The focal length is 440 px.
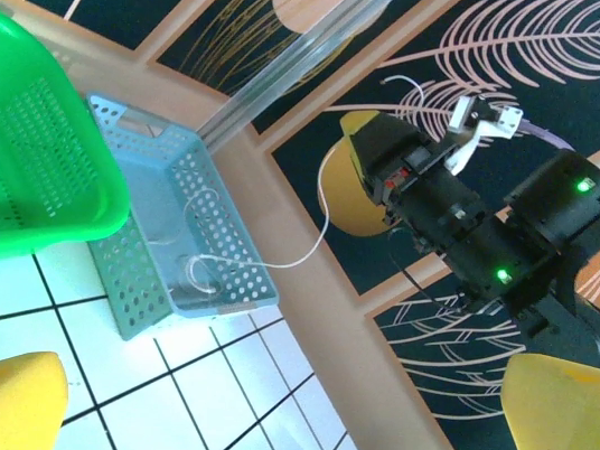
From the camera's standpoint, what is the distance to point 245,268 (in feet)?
2.007

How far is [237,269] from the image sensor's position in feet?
2.022

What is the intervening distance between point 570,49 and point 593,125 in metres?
0.115

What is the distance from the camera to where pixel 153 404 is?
43.3 cm

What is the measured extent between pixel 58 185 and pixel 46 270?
3.35 inches

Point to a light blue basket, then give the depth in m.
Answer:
[133, 273], 0.438 m

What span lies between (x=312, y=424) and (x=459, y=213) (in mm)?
424

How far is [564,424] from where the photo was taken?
7.9 centimetres

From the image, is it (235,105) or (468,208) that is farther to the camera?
(235,105)

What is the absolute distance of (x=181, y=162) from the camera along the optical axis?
67.1cm

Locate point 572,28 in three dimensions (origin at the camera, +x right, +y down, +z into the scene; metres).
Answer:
(0.389, -0.281, 0.641)

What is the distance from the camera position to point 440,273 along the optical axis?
0.718 meters

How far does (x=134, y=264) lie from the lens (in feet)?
1.443

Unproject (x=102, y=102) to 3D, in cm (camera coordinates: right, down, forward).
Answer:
(-23.5, -14.6, 50.9)

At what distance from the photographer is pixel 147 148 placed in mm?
625

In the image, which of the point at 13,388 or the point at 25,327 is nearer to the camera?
the point at 13,388

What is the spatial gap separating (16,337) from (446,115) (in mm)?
646

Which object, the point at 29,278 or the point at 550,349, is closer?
the point at 550,349
